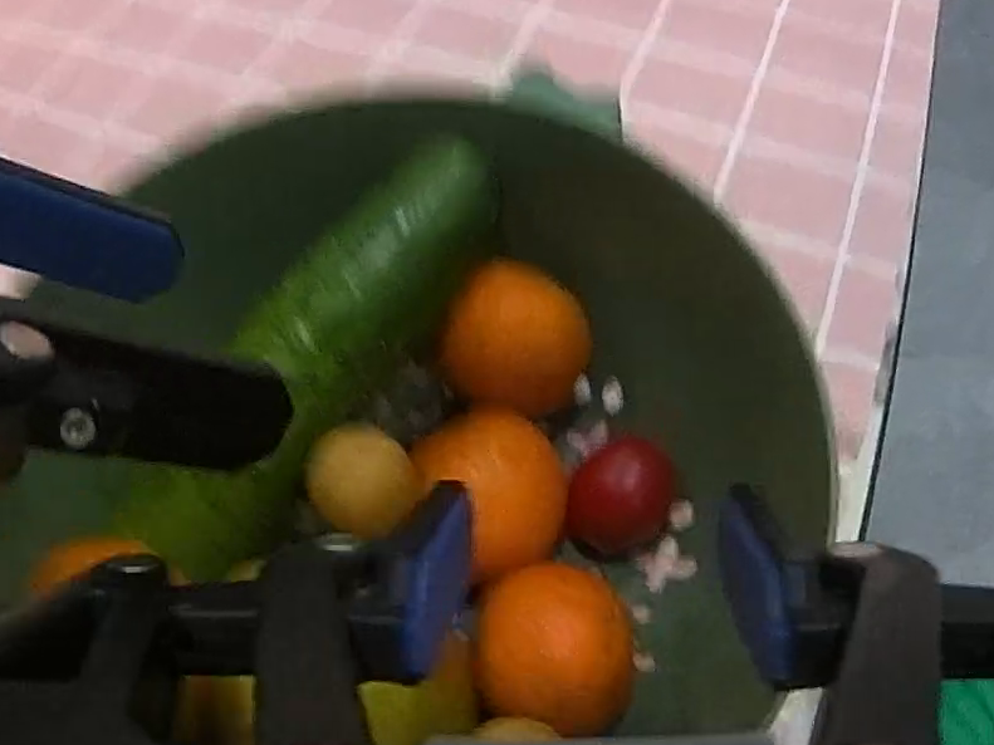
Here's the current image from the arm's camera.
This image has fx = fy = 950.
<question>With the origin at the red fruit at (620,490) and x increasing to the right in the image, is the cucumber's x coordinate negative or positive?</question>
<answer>Negative</answer>
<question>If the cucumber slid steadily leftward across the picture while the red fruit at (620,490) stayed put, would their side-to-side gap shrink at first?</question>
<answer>No</answer>
